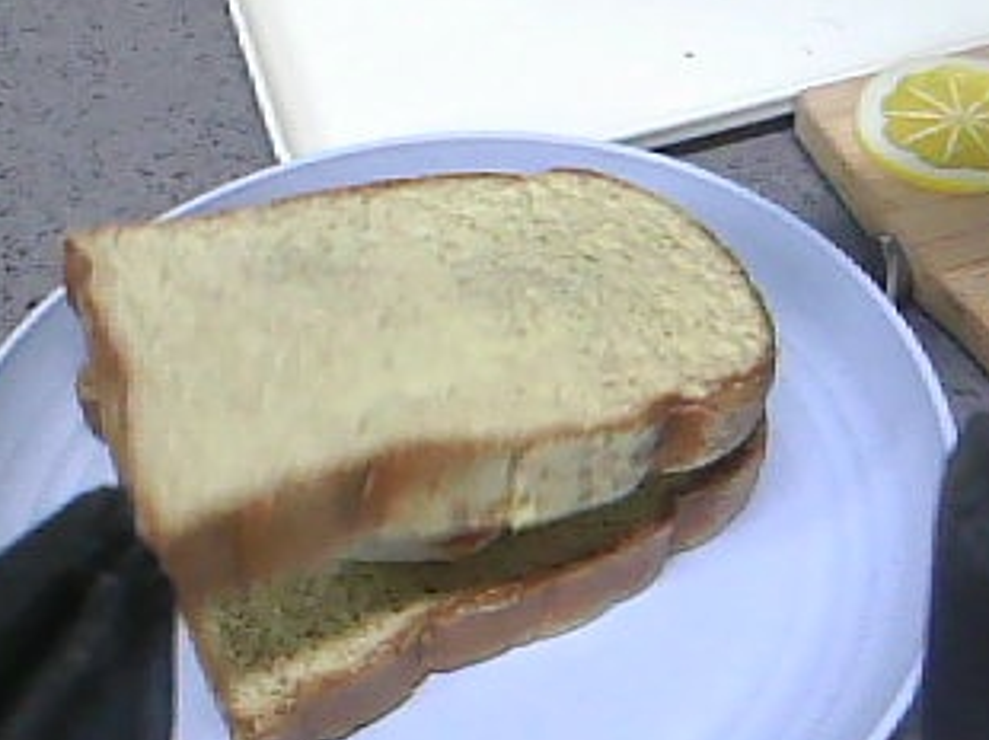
Report the longest visible dimension of the brown-crusted bread slice @ x=381, y=365.

about 144 millimeters

What is the distance between the camera and the brown-crusted bread slice @ x=381, y=365?

about 322 millimeters

